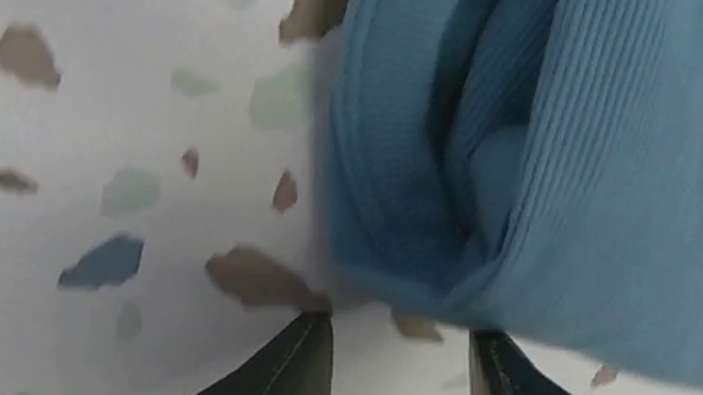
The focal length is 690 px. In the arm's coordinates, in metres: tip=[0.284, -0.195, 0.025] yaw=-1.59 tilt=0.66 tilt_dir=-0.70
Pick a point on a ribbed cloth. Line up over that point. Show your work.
Ribbed cloth: at (659, 18)
Going straight down, the gripper lands at: (371, 299)
Error right in the image ≈ 0.056 m
Error up in the image ≈ 0.064 m
Image right, in the arm's axes = (cos(yaw), sin(yaw)) = (cos(-1.59), sin(-1.59)) = (-0.019, -1.000)
Image up, in the arm's axes = (-sin(yaw), cos(yaw)) = (1.000, -0.019)
Move = error right × image right + error up × image up = 0.056 × (-0.019, -1.000) + 0.064 × (1.000, -0.019) = (0.063, -0.057) m
New position = tip + move = (0.284, -0.195) + (0.063, -0.057) = (0.347, -0.252) m
Distance to move = √(0.063² + (-0.057)²) = 0.085 m
Lined up before the move (within 0.02 m)? 0.085 ≥ 0.02, so no
